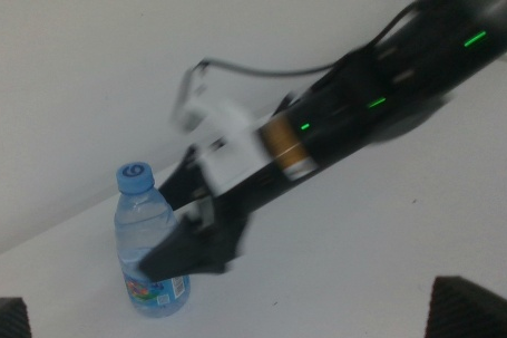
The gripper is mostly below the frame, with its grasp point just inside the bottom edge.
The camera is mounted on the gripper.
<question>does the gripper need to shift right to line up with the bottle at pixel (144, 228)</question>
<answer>No</answer>
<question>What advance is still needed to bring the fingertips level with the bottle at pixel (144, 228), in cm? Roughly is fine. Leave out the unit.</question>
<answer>31</answer>
